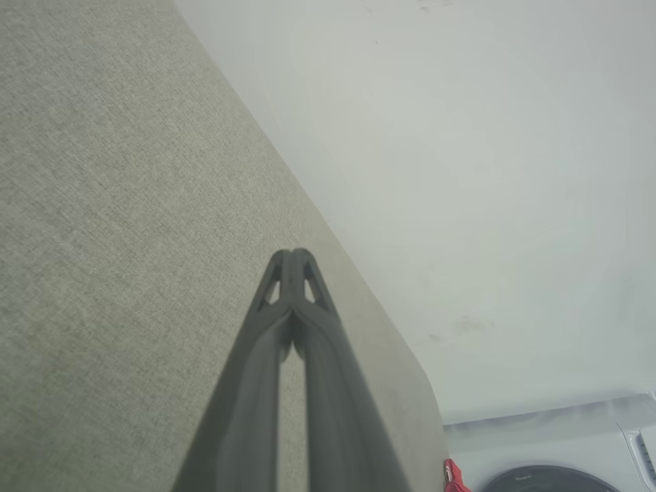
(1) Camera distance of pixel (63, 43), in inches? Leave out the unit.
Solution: 7.2
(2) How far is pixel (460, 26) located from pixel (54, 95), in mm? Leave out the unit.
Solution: 542
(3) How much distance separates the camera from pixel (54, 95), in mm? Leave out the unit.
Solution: 167
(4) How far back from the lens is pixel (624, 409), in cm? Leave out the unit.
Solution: 99.1
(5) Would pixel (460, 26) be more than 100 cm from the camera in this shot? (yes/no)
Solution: No
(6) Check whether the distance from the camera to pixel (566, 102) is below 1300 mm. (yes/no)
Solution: Yes
